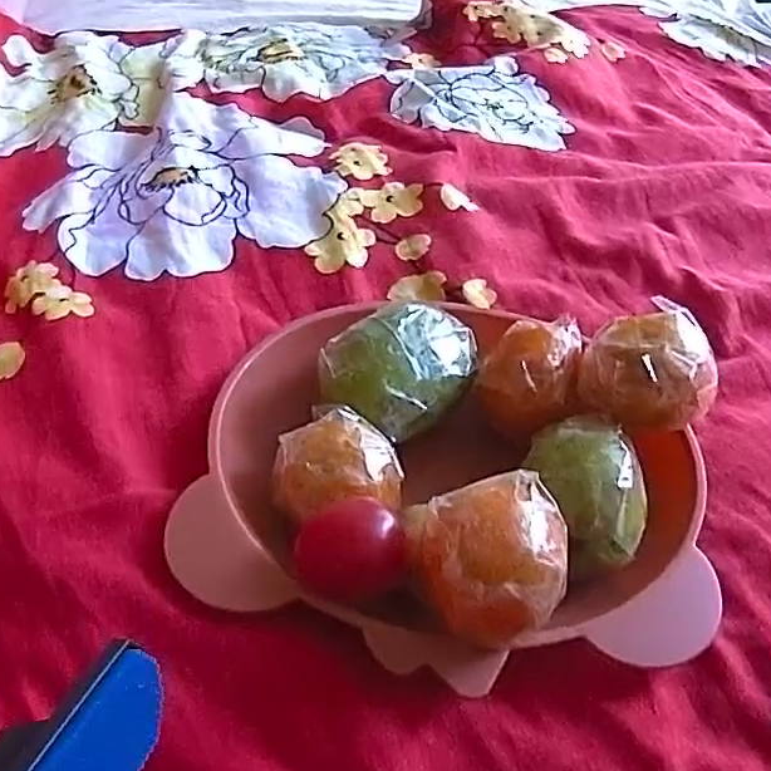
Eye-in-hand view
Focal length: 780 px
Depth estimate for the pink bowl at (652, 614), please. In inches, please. Around 8.3 in
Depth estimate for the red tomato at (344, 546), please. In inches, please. Around 7.8 in
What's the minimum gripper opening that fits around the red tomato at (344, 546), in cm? Around 3.0 cm
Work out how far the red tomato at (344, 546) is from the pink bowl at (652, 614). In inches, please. Around 3.4 in
